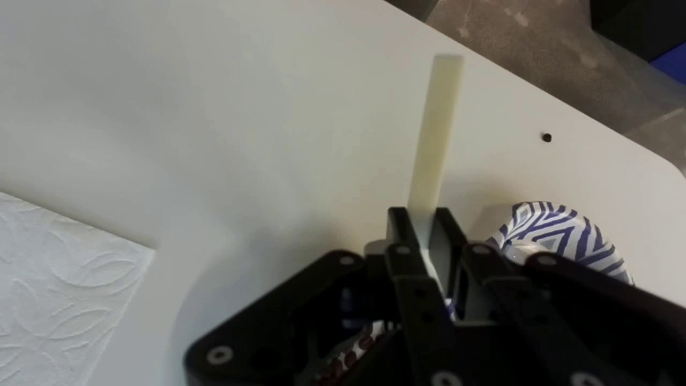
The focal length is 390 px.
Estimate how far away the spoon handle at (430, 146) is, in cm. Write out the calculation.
Actual size: about 1.2 cm
Opposite edges: (417, 144), (447, 150)
Size in pixels = sqrt((447 - 417)^2 + (150 - 144)^2) = 31 px
Depth = focal length * actual size / size in pixels = 390 * 1.2 / 31 = 15.1 cm
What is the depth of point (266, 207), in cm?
25.0
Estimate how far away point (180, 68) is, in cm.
25.7
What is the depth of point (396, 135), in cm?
30.8
